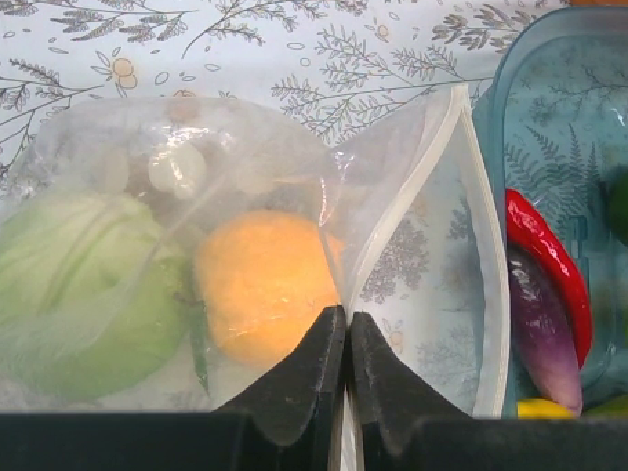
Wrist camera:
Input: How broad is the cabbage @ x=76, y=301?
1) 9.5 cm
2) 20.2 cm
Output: 1
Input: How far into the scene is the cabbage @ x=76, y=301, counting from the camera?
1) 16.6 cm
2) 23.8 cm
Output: 2
